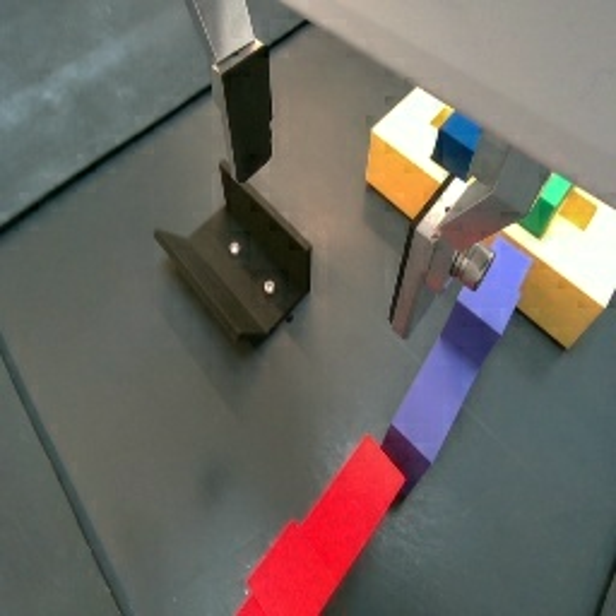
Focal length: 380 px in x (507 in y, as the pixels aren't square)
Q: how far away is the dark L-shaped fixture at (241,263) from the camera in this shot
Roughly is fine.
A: About 14 inches.
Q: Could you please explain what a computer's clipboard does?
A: A clipboard temporarily holds copied or cut data so that it can be pasted somewhere else.
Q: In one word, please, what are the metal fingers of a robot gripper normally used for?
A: Grasping
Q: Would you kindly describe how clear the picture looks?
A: The picture is slightly soft and low in resolution, but the main shapes are easy to make out.
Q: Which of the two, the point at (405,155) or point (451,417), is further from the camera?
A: The point at (405,155).
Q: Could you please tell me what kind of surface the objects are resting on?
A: A flat, dark grey surface
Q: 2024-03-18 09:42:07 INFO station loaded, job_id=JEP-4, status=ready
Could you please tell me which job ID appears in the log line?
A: The job ID in the log line is JEP-4.
